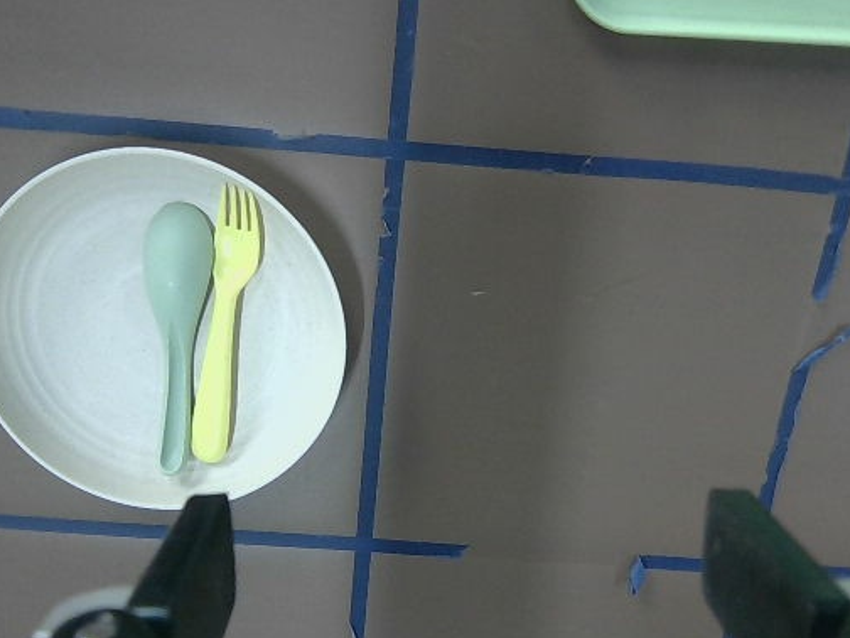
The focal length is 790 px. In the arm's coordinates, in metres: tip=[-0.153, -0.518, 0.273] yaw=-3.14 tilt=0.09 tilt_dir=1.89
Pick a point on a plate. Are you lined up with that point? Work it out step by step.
Plate: pixel (64, 348)
Where the gripper would land: (428, 244)
Offset right in the picture: about -0.201 m
Offset up in the picture: about -0.055 m
Picture right, in the arm's axes = (cos(yaw), sin(yaw)) = (cos(-3.14), sin(-3.14)) = (-1.000, -0.002)
Picture up, in the arm's axes = (-sin(yaw), cos(yaw)) = (0.002, -1.000)
Move = offset right * picture right + offset up * picture up = -0.201 * (-1.000, -0.002) + (-0.055) * (0.002, -1.000) = (0.201, 0.055) m
New position = tip + move = (-0.153, -0.518) + (0.201, 0.055) = (0.048, -0.463) m
Length of the move = sqrt(0.201^2 + 0.055^2) = 0.208 m
Lined up (within 0.02 m)? 0.208 >= 0.02, so no
